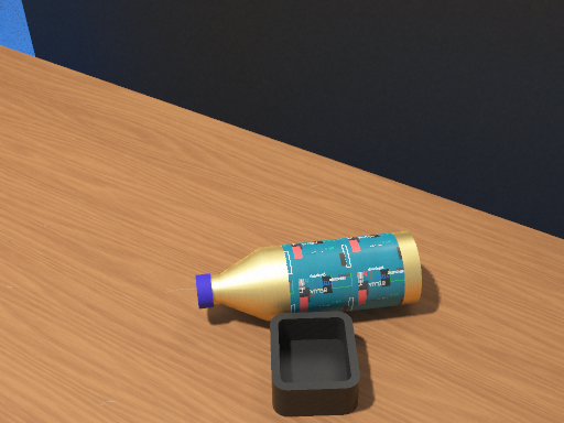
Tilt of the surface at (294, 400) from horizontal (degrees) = 90
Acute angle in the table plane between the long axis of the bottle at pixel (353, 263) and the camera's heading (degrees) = 82
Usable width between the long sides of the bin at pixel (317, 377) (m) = 0.06
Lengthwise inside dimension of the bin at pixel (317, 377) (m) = 0.07
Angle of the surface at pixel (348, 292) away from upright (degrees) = 17
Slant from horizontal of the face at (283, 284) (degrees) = 49
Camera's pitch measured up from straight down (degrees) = 50
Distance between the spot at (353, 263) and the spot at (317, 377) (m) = 0.10
